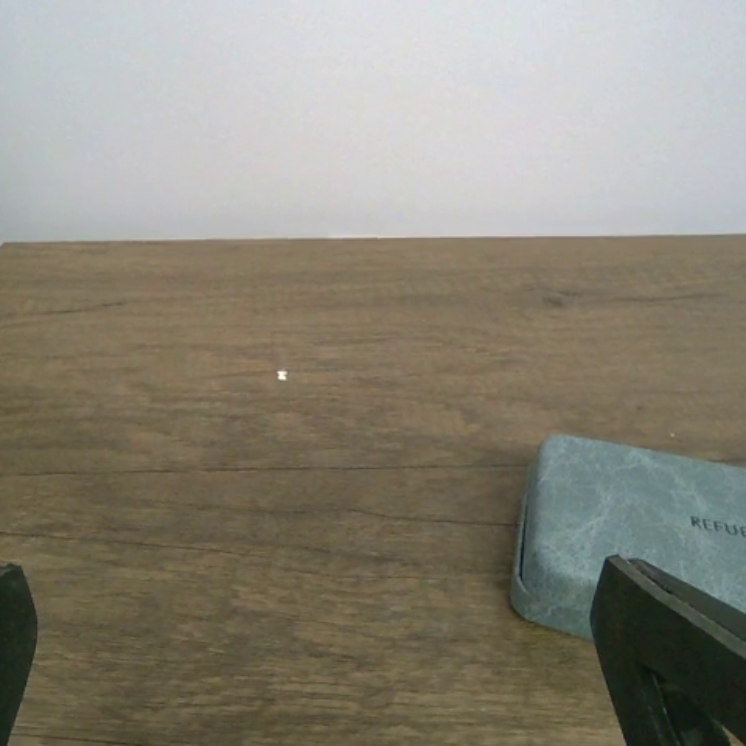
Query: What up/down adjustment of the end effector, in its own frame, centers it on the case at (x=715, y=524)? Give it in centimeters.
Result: down 5.3 cm
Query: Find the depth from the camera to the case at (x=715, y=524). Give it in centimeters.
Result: 19.5 cm
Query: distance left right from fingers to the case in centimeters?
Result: right 13.1 cm
